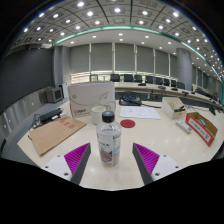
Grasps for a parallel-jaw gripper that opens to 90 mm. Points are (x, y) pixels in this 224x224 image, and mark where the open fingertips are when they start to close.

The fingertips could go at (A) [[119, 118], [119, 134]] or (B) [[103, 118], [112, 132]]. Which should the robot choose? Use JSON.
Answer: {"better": "B", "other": "slips"}

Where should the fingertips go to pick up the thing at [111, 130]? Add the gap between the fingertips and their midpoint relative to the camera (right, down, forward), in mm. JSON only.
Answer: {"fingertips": [[94, 122], [122, 125]], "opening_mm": 73, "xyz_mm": [-11, 32, 216]}

